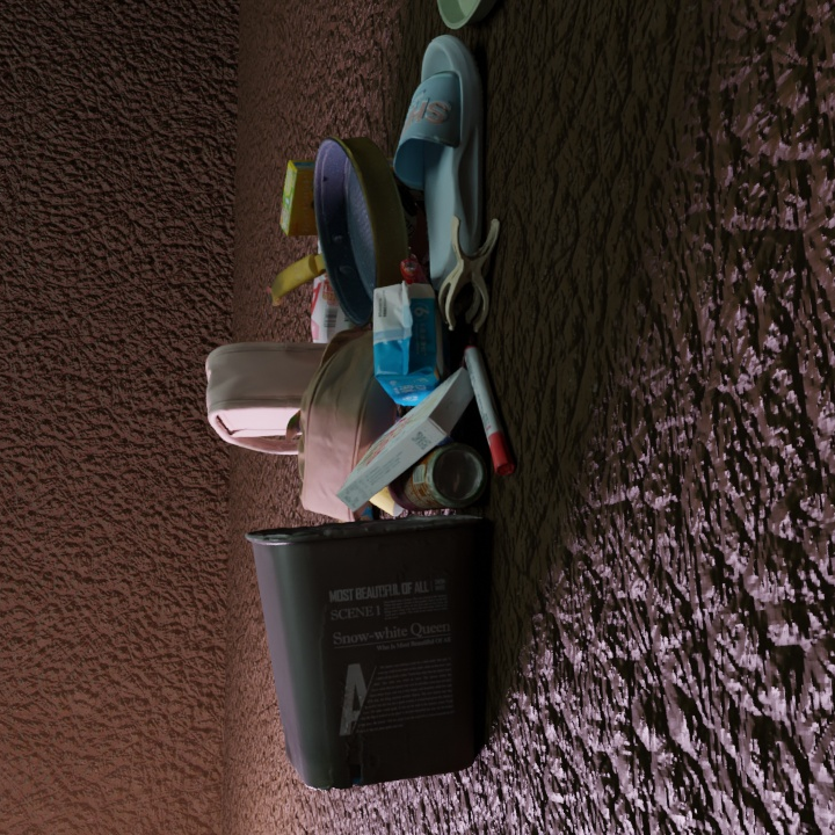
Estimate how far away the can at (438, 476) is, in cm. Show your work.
Endpoints: (391, 484), (486, 484)
True size ~ 8.8 cm
Size in pixels = 486 - 391 = 95 px
Focal length ~ 1060 px
Depth = focal length * true size / size in pixels = 1060 * 8.8 / 95 = 98.2 cm
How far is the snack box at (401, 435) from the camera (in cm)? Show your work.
Endpoints: (340, 500), (472, 387)
True size ~ 16.0 cm
Size in pixels = sqrt((472 - 340)**2 + (500 - 387)**2) = 174 px
Depth = focal length * true size / size in pixels = 1060 * 16.0 / 174 = 97.5 cm
